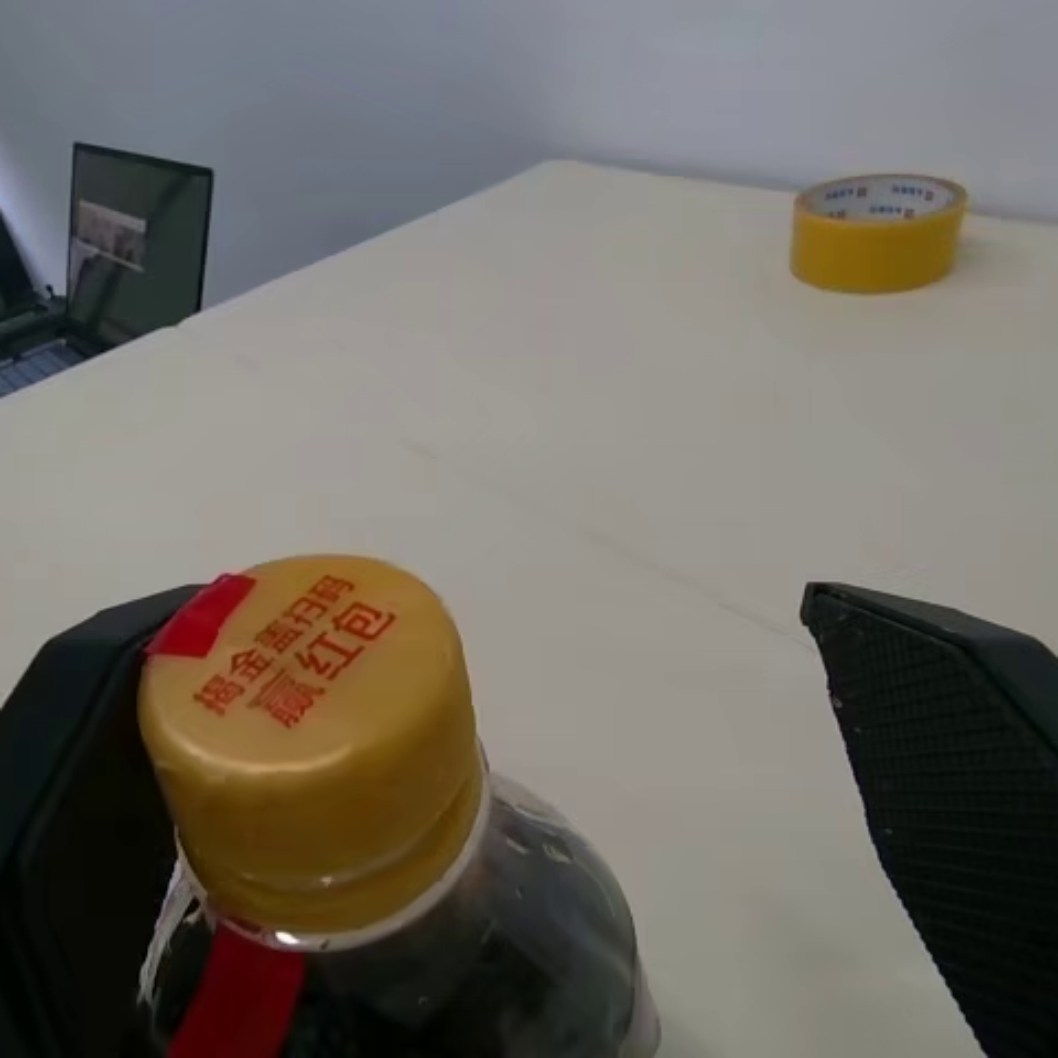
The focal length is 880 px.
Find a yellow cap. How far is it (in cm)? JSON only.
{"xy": [307, 717], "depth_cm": 7.0}
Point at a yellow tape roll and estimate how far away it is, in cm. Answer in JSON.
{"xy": [880, 232], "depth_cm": 46.8}
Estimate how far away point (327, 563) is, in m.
0.082
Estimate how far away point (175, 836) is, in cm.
7.8
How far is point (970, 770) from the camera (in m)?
0.072
